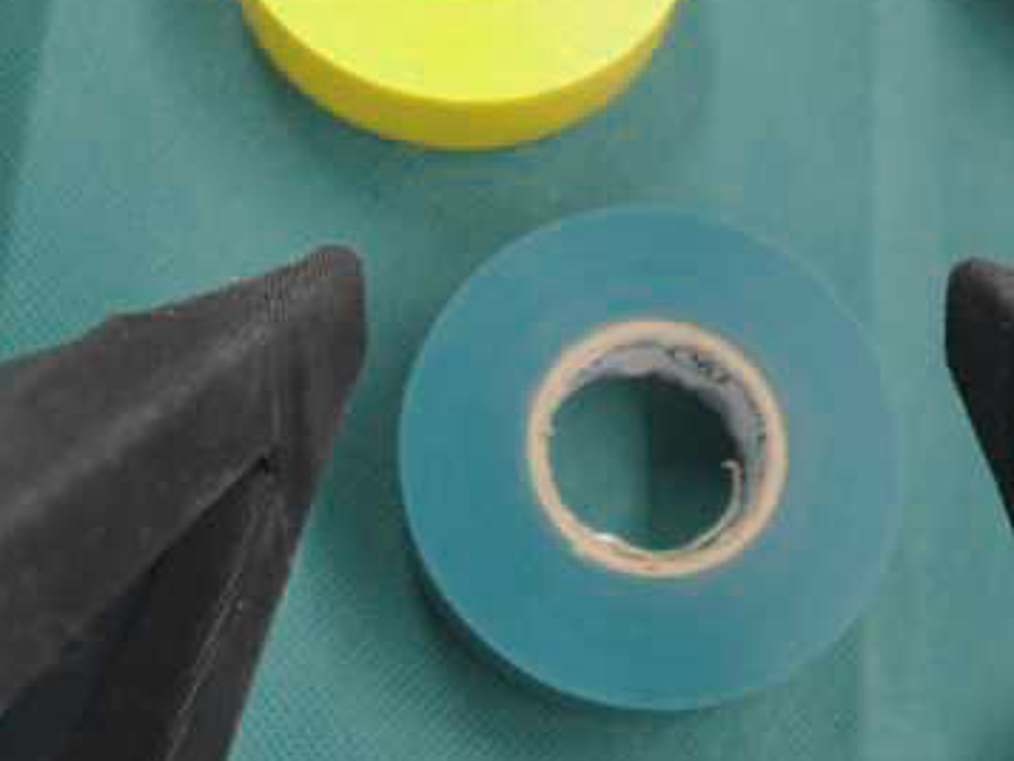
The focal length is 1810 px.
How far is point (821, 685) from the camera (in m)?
0.26
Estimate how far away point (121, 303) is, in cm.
26.7
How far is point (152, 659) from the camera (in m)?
0.13
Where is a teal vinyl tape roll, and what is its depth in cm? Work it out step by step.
Location: (605, 294)
Edge pixels: (649, 212), (649, 708)
Apparent size = 708 - 212 = 496 px
True size ≈ 7.0 cm
Distance from the camera = focal length * true size / apparent size = 1810 * 7.0 / 496 = 25.5 cm
